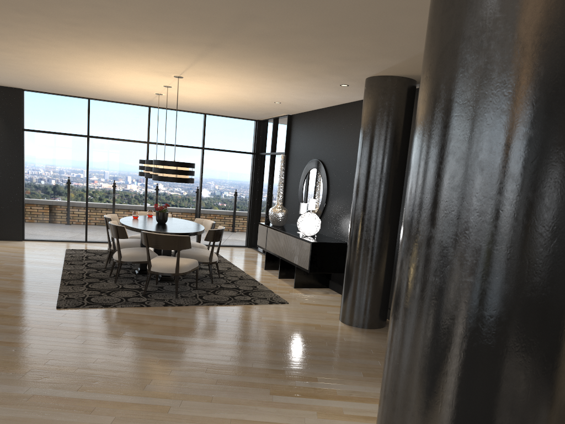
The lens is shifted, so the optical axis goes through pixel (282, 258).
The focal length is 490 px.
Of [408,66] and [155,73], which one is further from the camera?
[155,73]

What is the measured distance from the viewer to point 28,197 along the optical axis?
9084 millimetres

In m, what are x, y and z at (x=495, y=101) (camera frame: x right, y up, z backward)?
(0.55, 0.41, -1.27)

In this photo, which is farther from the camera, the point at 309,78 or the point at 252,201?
the point at 252,201

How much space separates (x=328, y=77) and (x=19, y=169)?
6.31 m

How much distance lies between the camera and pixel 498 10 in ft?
4.07

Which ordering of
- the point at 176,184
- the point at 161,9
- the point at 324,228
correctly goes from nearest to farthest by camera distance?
the point at 161,9, the point at 324,228, the point at 176,184

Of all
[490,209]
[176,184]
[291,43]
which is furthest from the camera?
[176,184]

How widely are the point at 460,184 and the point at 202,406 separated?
2594 millimetres

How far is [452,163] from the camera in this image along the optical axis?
1336mm

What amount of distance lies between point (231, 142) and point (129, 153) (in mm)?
2083

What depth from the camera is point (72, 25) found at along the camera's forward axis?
4.23 meters

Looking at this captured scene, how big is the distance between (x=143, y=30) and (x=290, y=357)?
3.13 metres

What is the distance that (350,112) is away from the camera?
6.94 meters

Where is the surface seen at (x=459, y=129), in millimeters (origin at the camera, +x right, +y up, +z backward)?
(478, 349, -1318)

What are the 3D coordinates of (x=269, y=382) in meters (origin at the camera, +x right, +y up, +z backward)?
(-0.10, -0.98, -3.86)

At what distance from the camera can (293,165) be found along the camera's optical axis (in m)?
8.79

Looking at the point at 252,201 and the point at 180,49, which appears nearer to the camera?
the point at 180,49

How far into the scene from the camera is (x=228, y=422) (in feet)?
10.4

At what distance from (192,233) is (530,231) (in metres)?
5.55

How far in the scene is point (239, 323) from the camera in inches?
209

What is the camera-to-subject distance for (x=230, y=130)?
1019 cm

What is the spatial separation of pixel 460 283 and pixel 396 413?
1.54ft
